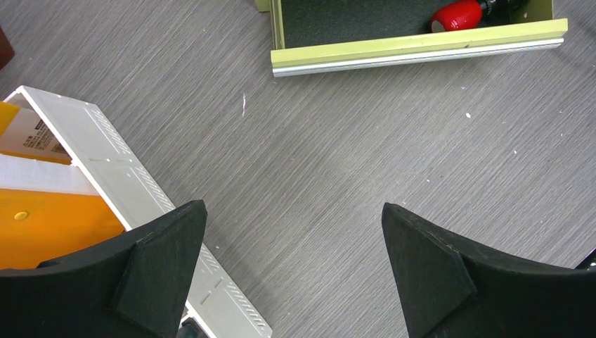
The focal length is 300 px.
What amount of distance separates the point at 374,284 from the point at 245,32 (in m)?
0.31

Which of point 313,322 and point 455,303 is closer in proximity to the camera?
point 455,303

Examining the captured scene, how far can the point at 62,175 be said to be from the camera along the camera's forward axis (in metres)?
0.24

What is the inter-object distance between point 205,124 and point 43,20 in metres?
0.23

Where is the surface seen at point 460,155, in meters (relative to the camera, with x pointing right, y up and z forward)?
(0.172, 0.014, 0.321)

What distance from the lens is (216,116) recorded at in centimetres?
33.8

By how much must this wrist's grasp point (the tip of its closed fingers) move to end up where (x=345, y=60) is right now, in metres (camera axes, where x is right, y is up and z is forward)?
(0.043, 0.111, 0.108)

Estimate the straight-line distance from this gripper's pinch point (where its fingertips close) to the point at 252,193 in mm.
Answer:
192

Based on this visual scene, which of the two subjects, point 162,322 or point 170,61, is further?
point 170,61

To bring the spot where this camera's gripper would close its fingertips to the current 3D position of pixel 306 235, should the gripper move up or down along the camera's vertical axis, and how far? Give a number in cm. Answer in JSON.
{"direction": "down", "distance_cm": 5.4}

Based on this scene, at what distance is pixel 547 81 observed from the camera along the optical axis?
315 mm

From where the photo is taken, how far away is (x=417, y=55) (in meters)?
0.25

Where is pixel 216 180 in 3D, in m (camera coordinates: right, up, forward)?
(-0.091, -0.012, 0.338)

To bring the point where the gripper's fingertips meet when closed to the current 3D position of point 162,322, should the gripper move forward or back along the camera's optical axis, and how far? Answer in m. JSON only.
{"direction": "back", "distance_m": 0.047}

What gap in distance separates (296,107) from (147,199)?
0.18 meters

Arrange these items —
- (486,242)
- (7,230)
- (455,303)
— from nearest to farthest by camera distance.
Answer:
(455,303) < (7,230) < (486,242)

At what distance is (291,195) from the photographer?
33.3 centimetres

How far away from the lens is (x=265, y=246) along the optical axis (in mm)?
335

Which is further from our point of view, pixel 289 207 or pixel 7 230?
pixel 289 207

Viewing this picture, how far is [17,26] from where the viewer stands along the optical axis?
13.85 inches

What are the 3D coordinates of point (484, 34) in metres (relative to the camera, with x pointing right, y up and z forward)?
(0.152, 0.110, 0.245)

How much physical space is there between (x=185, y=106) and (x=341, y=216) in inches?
8.32

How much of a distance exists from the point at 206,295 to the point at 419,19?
1.143ft

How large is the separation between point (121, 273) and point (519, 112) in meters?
0.38

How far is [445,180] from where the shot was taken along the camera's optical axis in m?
0.32

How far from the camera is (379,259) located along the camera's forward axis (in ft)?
1.07

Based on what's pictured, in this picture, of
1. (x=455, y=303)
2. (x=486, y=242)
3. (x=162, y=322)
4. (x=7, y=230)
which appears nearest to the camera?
(x=455, y=303)
